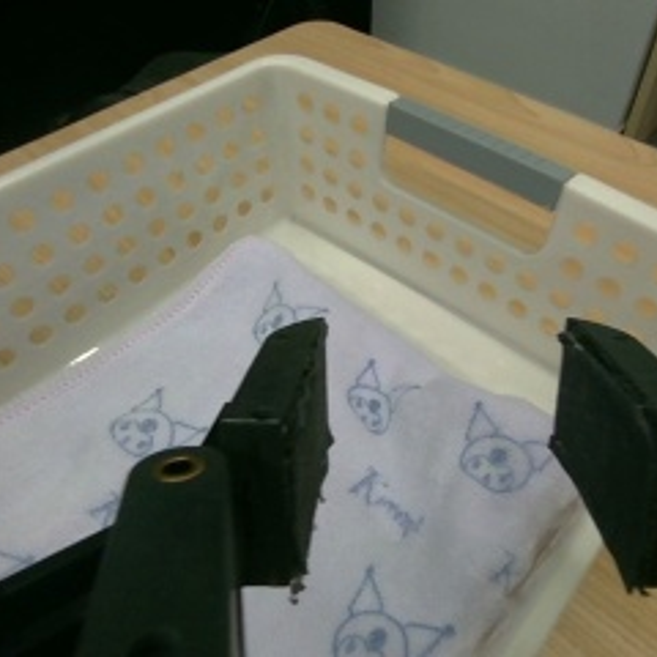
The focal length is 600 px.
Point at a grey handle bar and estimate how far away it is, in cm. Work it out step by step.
Location: (477, 154)
Endpoints: (467, 172), (486, 132)
Apparent size = √((486 − 467)² + (172 − 132)²) = 44 px
Physical size ≈ 1.6 cm
Distance = focal length × physical size ÷ apparent size = 600 × 1.6 ÷ 44 = 21.8 cm
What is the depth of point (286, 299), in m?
0.23
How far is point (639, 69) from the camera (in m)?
1.22
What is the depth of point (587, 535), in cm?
12.2
